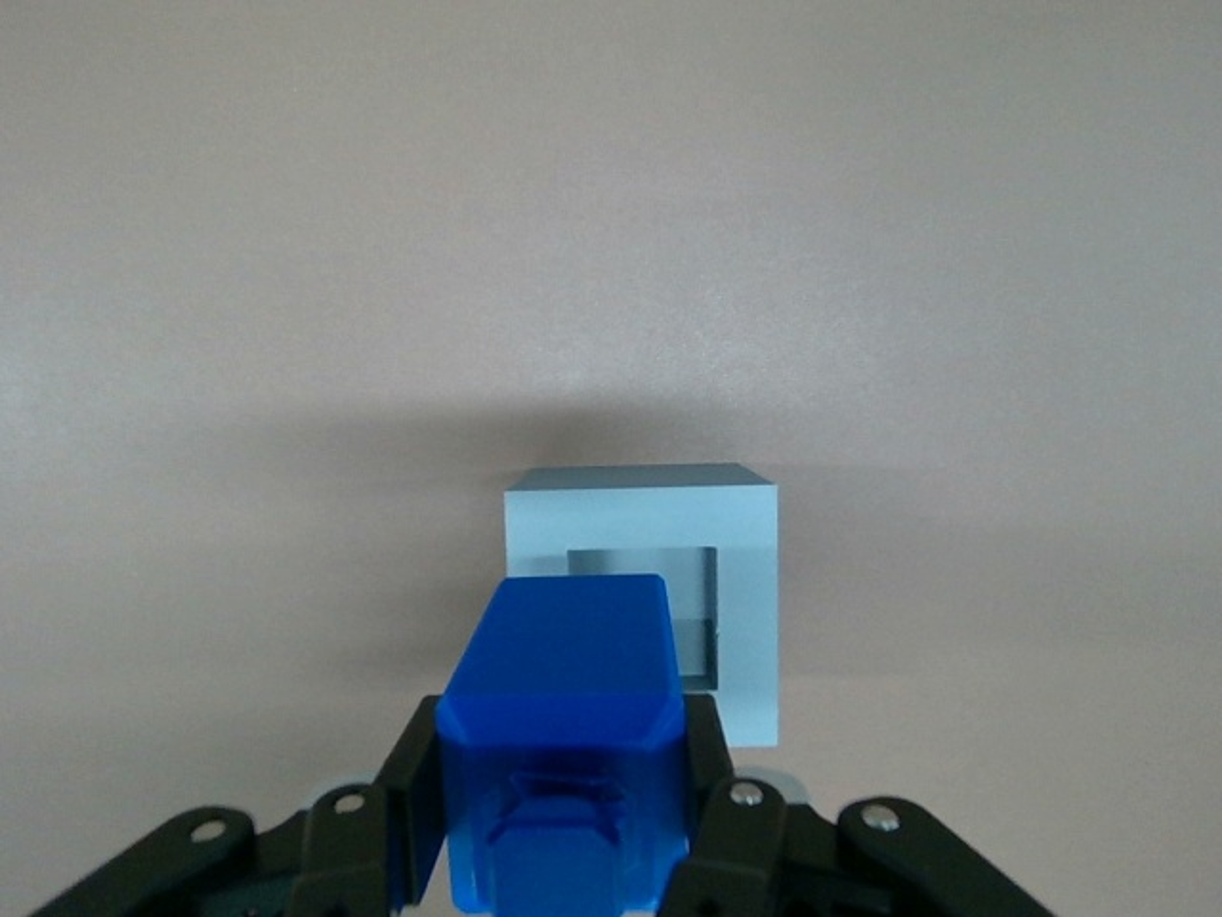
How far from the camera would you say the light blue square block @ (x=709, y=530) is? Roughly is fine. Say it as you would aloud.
twenty-four centimetres
